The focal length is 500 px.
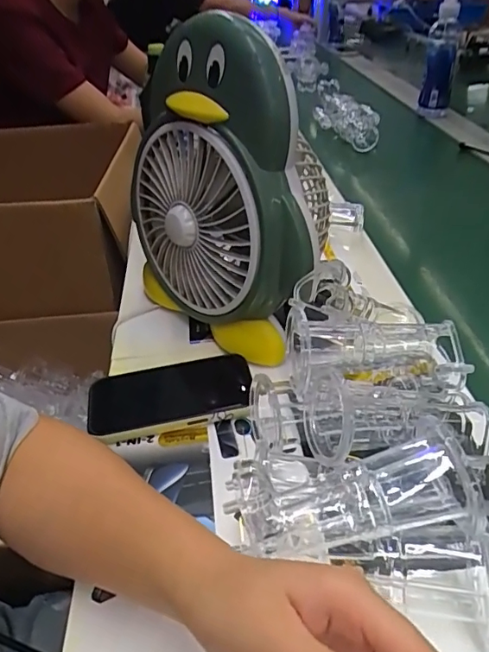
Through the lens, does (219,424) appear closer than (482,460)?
No

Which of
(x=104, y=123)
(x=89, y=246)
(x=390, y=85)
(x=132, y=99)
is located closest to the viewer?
(x=89, y=246)

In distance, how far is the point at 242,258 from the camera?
1.471 feet

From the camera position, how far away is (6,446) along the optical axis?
0.351m

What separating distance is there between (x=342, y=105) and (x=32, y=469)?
962 millimetres

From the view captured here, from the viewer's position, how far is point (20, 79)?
1144 mm

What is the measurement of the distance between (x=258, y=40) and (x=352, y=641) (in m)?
0.389

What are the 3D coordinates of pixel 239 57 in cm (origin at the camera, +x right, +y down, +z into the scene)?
(-0.4, -21.2, 39.7)

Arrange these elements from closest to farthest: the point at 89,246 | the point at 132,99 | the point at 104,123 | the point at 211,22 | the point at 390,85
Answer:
the point at 211,22 → the point at 89,246 → the point at 104,123 → the point at 390,85 → the point at 132,99

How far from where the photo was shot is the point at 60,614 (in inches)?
18.87

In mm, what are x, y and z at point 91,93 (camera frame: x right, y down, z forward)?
(-331, -502, 1091)

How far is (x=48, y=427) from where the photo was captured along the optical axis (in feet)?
1.218

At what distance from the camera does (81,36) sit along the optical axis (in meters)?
1.197

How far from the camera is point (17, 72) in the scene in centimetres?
114.0

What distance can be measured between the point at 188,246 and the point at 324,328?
6.73 inches

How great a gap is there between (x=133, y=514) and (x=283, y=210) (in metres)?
0.259

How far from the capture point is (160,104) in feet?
1.542

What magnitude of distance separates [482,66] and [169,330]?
49.89 inches

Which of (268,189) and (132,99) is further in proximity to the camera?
(132,99)

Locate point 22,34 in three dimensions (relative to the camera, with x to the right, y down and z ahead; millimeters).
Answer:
(-478, -629, 1087)

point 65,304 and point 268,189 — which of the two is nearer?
point 268,189

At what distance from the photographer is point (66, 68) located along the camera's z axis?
43.35 inches

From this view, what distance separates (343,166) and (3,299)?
76.7cm
